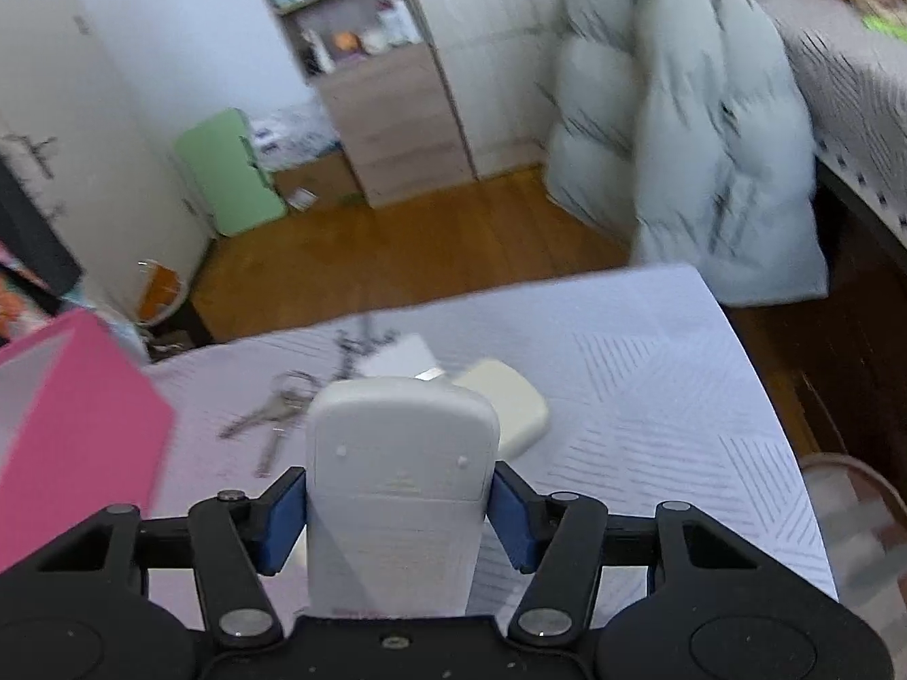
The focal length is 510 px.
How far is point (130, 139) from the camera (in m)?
1.90
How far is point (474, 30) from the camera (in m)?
1.50
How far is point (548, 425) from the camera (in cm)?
24.2
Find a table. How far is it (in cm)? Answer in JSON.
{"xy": [661, 381], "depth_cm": 23.6}
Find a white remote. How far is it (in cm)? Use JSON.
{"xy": [402, 476], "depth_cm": 11.9}
